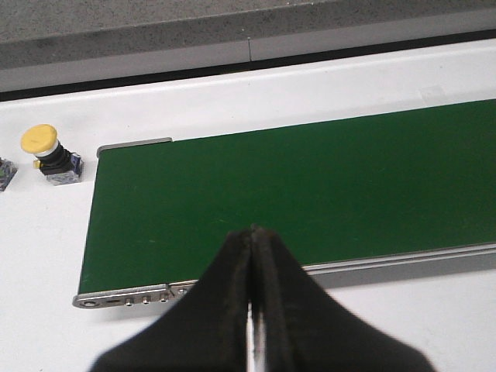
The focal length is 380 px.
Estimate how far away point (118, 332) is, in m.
0.362
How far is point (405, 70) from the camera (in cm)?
51.8
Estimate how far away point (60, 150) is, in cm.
42.5
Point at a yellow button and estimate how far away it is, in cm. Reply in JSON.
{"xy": [39, 139], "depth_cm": 40.4}
